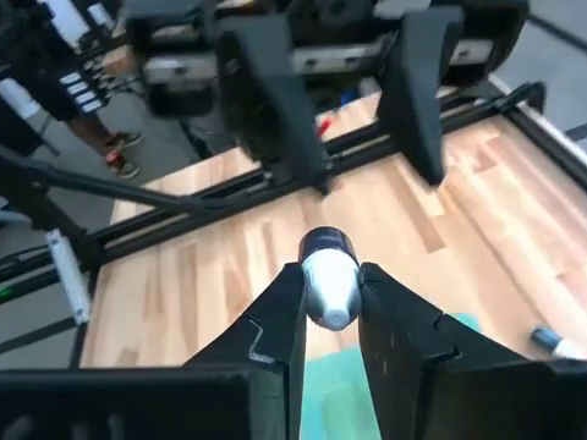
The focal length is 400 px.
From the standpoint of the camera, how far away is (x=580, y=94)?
1.768 meters

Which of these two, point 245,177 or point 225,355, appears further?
point 245,177

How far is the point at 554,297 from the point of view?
42.3 centimetres

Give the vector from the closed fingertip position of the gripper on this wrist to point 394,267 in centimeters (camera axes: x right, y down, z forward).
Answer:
(11.9, 4.3, 40.5)

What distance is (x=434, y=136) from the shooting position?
15.5 cm

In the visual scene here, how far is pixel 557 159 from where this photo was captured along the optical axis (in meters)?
0.531

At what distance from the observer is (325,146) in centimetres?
68.8

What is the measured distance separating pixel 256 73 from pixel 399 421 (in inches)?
5.21

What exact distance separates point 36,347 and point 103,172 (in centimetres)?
122.9

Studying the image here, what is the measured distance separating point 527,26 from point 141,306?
259.9 centimetres

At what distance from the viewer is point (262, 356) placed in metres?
0.060

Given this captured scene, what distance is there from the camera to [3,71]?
1.374m

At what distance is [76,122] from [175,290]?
223.8 centimetres

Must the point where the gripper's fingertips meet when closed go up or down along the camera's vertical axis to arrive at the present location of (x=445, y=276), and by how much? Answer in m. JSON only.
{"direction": "down", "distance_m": 0.051}

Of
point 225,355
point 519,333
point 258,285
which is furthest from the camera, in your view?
point 258,285

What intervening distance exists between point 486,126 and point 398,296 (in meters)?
0.632

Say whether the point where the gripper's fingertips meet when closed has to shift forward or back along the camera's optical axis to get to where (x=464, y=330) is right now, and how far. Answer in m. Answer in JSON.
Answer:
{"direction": "back", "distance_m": 0.039}

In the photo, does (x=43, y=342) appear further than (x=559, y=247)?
Yes

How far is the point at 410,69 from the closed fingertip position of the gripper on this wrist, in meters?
0.106

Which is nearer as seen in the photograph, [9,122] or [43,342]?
[43,342]

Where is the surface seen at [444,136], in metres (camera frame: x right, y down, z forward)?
(0.246, -0.136, 0.641)

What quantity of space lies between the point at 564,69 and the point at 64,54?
226.6 centimetres

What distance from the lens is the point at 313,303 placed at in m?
0.094

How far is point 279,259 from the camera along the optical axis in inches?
23.08

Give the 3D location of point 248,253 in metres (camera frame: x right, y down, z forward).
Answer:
(-0.068, 0.051, 0.615)

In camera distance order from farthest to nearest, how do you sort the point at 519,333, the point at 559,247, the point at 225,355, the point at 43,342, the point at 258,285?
the point at 43,342, the point at 258,285, the point at 559,247, the point at 519,333, the point at 225,355

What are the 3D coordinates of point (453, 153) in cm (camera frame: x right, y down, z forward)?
(24.7, -10.3, 61.0)
